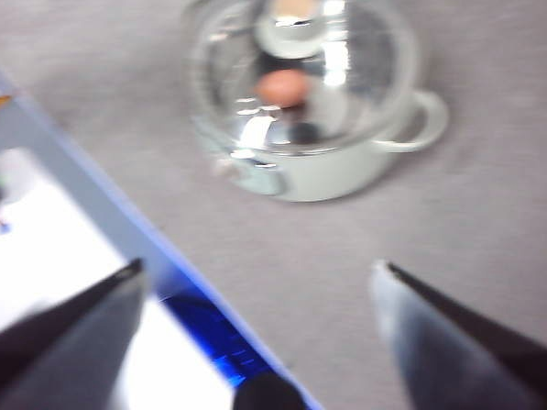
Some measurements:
displacement to the egg, fingertip origin, gripper axes
Roughly is fine. Don't use digits.
Answer:
right by two centimetres, up by one centimetre, forward by thirty-three centimetres
